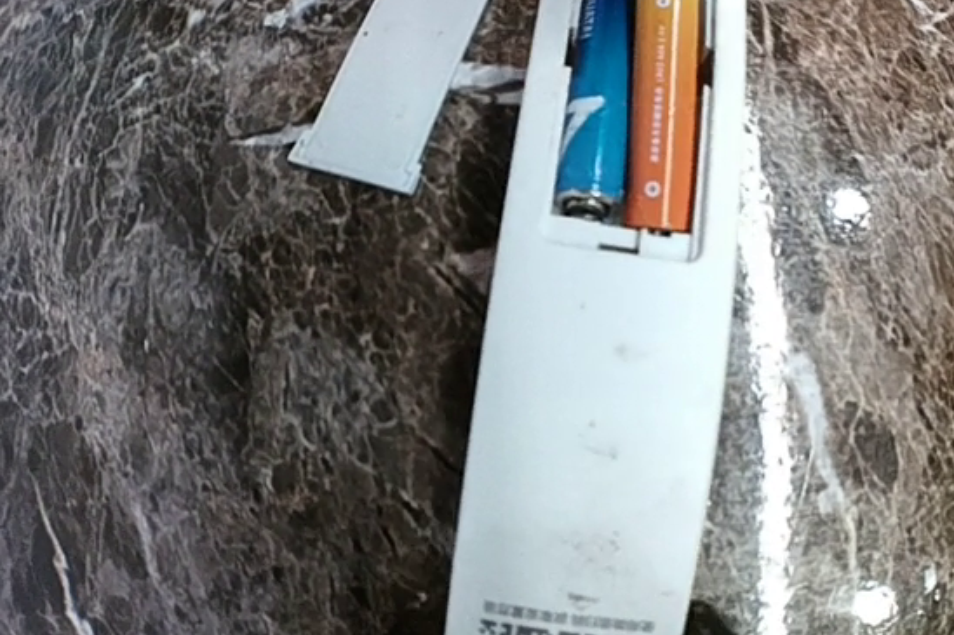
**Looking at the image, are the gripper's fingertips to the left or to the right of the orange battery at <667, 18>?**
Left

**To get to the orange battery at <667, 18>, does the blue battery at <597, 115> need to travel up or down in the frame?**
Up

